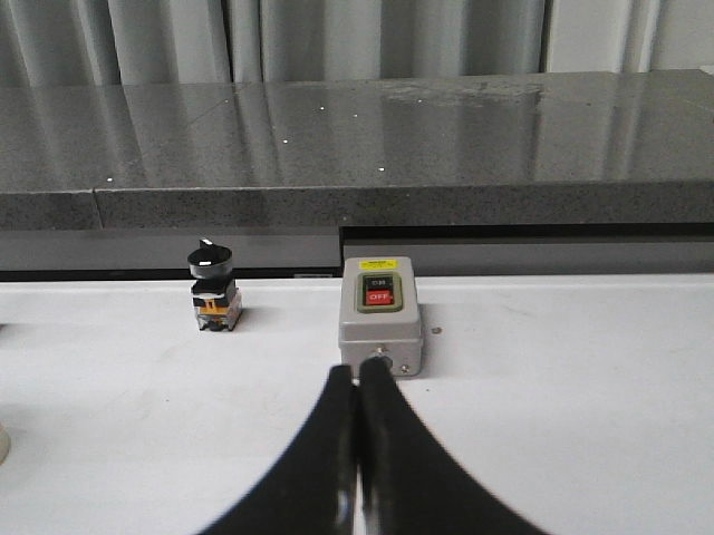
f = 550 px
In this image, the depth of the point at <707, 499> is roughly 297 millimeters.
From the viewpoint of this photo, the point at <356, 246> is 529 millimeters away.
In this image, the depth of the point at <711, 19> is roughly 951 millimeters.
